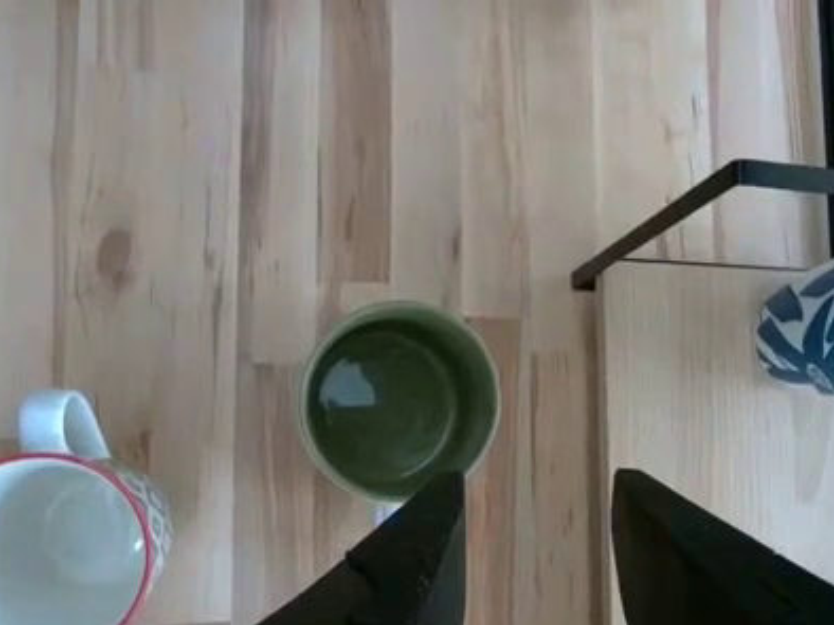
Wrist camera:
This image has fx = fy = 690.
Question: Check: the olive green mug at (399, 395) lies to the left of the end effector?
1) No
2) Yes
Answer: 2

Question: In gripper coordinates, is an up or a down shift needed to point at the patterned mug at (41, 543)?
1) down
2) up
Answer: 1

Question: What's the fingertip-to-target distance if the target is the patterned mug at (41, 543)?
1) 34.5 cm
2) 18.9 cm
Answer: 1

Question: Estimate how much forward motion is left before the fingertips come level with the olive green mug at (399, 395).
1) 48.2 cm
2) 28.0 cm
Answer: 2

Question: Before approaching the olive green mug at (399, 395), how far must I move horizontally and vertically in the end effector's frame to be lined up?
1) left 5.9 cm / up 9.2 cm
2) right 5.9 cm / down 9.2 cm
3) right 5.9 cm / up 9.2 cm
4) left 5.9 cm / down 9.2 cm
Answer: 4

